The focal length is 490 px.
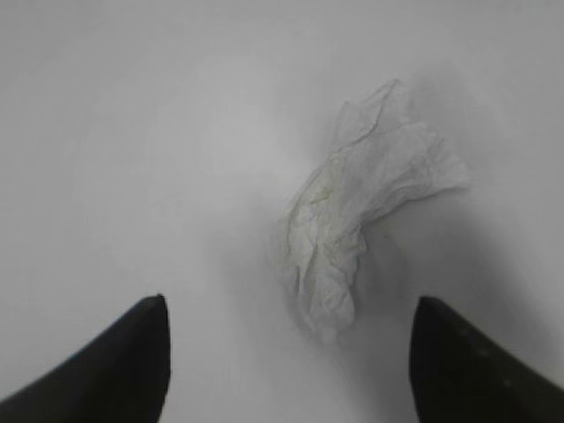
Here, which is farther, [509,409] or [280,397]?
[280,397]

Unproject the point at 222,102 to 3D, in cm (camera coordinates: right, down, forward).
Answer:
(-3.1, -5.8, 26.0)

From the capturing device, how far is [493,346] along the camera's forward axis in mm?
94

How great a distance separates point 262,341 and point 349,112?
128 mm

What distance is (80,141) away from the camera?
26.9cm

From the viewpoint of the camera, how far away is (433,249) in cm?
25.4

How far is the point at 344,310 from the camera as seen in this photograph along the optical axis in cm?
24.5

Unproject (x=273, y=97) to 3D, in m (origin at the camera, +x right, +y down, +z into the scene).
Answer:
(-0.004, -0.060, 0.258)

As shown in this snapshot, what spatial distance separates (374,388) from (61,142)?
0.213 metres

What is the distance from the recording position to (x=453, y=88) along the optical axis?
0.815ft

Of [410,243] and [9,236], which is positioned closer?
[410,243]

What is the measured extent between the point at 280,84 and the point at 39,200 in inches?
5.76

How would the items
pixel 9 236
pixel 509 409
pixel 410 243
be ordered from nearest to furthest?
pixel 509 409 < pixel 410 243 < pixel 9 236

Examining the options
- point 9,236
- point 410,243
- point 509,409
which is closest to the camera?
point 509,409

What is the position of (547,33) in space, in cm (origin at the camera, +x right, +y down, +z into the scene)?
(13.0, -8.7, 24.3)

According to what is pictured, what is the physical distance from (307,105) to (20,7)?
0.165 m

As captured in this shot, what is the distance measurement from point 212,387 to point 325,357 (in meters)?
0.064

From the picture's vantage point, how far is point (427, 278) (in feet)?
0.837

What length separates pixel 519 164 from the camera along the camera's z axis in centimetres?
24.7

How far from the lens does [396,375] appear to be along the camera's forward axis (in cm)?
26.0

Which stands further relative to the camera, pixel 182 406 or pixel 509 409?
pixel 182 406

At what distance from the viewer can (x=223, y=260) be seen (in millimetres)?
265

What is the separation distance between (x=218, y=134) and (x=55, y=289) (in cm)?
12.4
